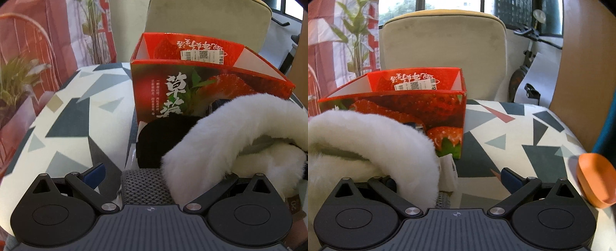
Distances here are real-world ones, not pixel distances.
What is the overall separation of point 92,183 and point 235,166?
4.54 inches

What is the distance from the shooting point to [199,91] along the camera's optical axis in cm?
19.6

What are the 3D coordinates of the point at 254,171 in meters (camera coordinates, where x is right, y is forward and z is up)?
(0.082, 0.090, -0.032)

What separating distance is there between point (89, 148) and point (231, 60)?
44.3cm

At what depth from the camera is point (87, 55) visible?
0.536 metres

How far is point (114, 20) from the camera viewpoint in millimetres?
1194

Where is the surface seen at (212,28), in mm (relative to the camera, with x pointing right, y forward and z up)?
(190, 335, 318)

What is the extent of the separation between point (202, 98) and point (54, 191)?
0.211m

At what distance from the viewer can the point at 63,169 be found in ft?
0.679

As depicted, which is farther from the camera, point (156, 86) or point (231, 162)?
point (156, 86)

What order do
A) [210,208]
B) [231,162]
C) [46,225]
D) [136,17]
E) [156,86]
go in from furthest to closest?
[136,17]
[156,86]
[231,162]
[210,208]
[46,225]

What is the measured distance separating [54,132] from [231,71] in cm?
34.8

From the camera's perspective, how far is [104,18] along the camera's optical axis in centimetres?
57.0

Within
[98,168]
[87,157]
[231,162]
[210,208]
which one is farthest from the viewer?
[87,157]

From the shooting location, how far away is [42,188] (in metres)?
0.071

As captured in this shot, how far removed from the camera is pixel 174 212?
0.184 ft

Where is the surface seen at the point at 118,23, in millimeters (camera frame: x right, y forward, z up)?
(-363, 1225, 1160)

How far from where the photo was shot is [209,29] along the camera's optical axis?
0.342 meters

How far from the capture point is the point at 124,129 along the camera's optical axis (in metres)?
0.266

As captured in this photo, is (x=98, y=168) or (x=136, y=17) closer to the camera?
(x=98, y=168)

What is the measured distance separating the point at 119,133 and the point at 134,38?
1530 mm

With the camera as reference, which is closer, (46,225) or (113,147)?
(46,225)

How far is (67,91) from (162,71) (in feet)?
1.105
